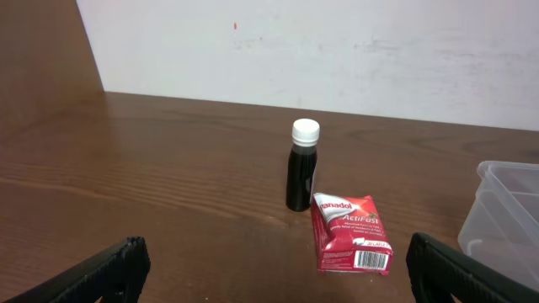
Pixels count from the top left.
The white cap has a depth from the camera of 297 mm.
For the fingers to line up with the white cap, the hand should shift 38 mm to the right.
